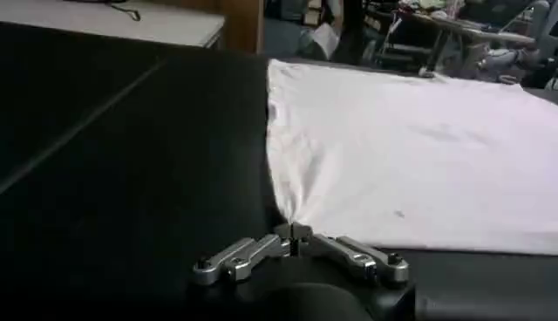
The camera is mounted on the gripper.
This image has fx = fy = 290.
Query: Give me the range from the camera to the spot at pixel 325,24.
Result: 3456 millimeters.
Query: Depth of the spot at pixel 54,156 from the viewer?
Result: 281 millimeters.
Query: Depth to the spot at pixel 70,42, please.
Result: 571 millimeters.
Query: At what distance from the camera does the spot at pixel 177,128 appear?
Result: 350 millimeters.
